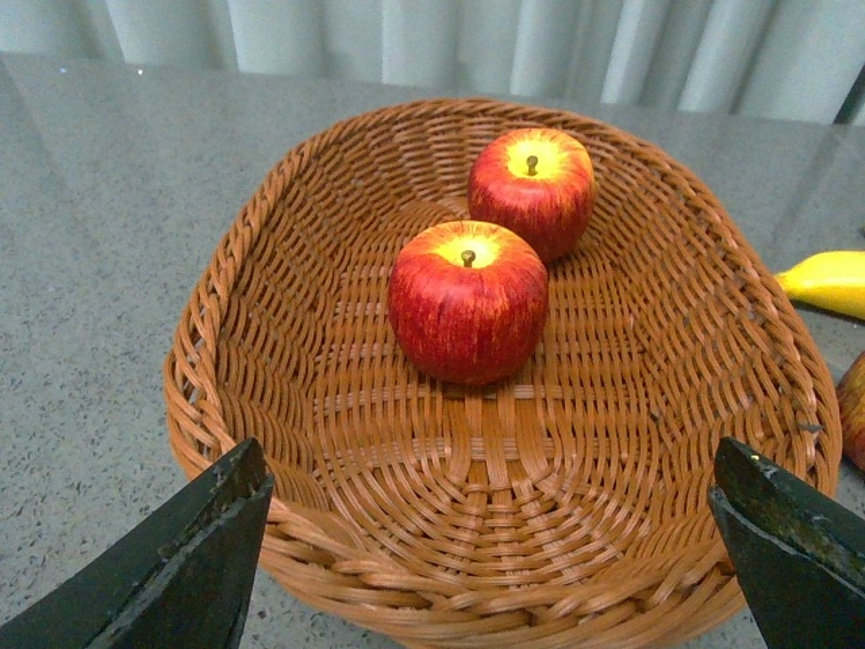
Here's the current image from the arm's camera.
- Along the image's horizontal, which way should someone push the banana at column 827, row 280 to move it toward the apple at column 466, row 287, right or left?
- Left
- Suppose the robot picks up the banana, then the apple. Which way does its hand move between the picks, left or right?
- Left
